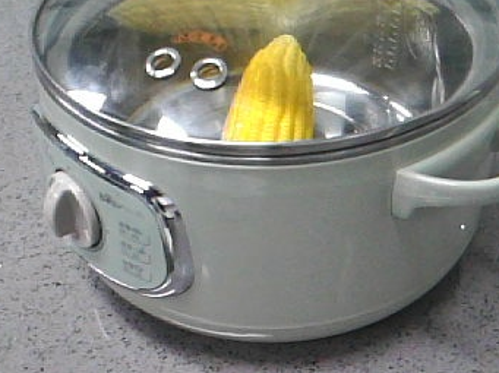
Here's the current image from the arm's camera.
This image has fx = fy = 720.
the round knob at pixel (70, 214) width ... 3.6 cm
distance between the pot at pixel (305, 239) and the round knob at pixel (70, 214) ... 11.7 cm
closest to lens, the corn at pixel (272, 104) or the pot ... The pot
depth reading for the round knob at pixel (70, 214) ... 35.0 cm
